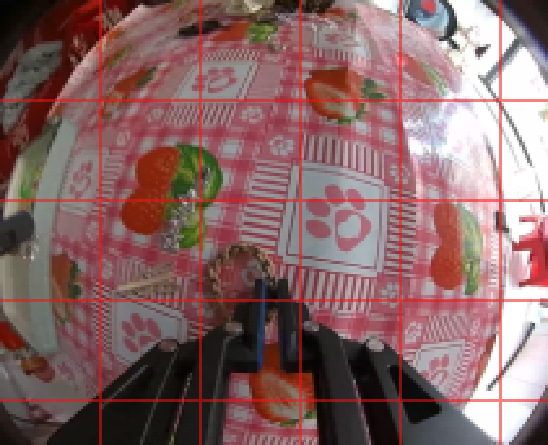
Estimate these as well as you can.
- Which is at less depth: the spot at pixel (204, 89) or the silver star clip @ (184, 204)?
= silver star clip @ (184, 204)
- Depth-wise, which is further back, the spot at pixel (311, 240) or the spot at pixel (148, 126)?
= spot at pixel (148, 126)
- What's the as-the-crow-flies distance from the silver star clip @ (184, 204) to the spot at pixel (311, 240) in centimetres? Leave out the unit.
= 8.9
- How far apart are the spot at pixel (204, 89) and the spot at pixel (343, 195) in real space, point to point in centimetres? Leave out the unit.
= 16.3
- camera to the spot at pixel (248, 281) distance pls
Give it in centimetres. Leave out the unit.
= 13.5
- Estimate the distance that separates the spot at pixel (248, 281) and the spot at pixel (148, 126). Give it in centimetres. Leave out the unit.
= 17.0
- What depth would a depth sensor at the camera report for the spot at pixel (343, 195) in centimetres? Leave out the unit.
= 14.1
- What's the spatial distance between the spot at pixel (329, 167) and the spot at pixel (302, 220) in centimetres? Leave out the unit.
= 4.5
